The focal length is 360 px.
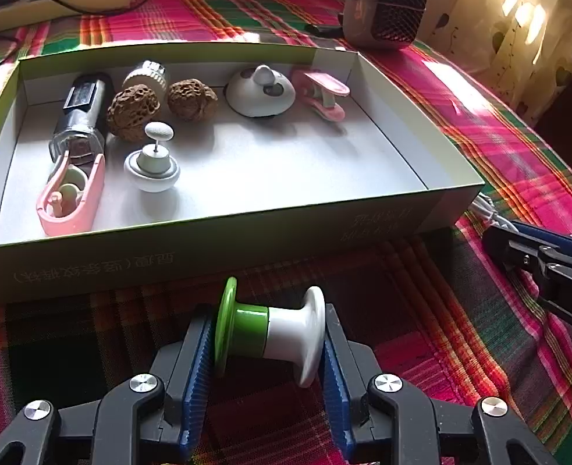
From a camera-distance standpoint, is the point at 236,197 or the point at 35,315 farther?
the point at 236,197

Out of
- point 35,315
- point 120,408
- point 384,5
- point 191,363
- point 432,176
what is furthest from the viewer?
point 384,5

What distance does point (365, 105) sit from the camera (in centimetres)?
25.2

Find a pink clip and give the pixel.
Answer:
[322, 93]

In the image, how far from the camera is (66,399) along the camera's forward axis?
0.10m

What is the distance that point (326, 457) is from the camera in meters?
0.11

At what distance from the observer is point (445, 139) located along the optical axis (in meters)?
0.19

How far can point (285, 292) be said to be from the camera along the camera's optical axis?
145mm

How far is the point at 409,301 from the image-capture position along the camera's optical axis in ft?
0.52

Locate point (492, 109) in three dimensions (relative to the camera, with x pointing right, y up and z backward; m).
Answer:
(0.255, 0.147, -0.368)

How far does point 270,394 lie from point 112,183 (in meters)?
0.12

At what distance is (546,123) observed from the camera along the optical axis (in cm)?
71.7

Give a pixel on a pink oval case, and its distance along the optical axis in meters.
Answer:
(68, 194), 0.130 meters

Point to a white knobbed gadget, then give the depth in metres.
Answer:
(151,166), 0.147 metres

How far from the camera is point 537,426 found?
0.413 ft

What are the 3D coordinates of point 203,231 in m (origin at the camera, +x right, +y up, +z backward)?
(-0.027, 0.000, -0.116)

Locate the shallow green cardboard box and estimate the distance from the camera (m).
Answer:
(205, 235), 0.118 m

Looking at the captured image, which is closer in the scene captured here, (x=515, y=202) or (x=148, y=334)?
(x=148, y=334)

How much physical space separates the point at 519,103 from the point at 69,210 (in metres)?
0.95

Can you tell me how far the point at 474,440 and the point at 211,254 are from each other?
0.339 ft
